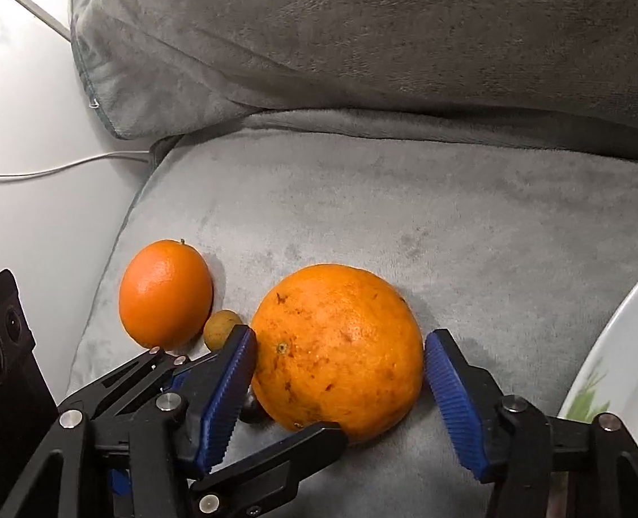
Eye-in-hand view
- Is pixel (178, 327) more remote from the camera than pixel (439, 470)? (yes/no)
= Yes
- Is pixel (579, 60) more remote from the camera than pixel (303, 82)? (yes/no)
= No
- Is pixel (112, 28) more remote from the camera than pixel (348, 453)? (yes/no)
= Yes
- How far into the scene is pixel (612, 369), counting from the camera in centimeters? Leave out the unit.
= 7.6
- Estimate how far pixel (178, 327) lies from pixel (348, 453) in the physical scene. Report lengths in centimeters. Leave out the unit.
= 12.7
